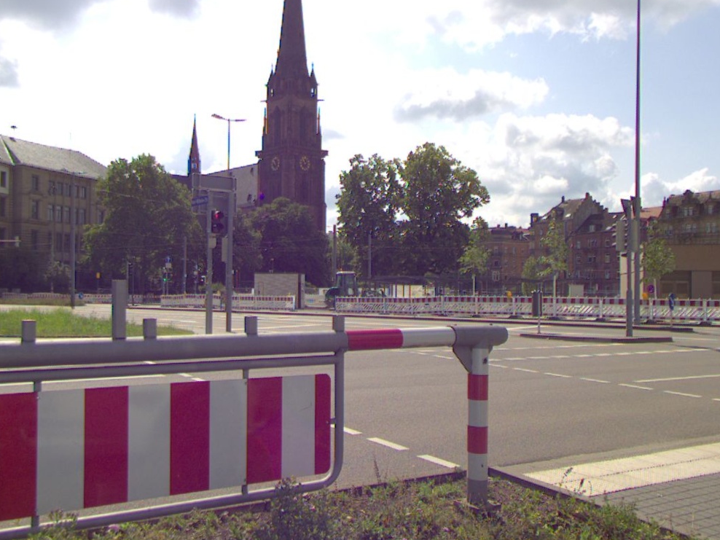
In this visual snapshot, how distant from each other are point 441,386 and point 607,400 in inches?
79.4

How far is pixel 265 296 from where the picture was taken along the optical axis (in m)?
52.3

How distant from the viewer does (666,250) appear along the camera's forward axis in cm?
4393

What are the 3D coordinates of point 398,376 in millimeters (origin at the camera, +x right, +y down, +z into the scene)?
(536, 1500, 10673)

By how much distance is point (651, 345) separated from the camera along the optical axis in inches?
682

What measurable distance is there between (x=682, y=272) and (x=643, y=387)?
43.1m

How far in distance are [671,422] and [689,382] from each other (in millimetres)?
3792

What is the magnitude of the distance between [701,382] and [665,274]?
138ft

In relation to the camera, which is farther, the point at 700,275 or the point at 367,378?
the point at 700,275

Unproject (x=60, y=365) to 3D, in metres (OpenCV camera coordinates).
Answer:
(-4.45, 1.36, 10.19)

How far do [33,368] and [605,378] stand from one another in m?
8.48

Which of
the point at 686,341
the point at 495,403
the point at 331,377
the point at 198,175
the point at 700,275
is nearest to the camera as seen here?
the point at 495,403

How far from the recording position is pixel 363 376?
10.5 m

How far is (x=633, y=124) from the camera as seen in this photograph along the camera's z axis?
91.2 ft

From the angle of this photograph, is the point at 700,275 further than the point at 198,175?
Yes

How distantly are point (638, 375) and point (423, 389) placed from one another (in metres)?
4.32

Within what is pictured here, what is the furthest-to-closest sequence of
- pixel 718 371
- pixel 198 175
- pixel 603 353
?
pixel 198 175 → pixel 603 353 → pixel 718 371

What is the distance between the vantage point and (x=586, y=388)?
10329 mm

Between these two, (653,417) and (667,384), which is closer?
(653,417)

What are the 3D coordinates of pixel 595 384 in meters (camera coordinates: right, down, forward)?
(3.25, 1.55, 10.54)

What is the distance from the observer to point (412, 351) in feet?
47.7

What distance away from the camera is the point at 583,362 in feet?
44.4

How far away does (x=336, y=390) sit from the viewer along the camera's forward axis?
9017 millimetres
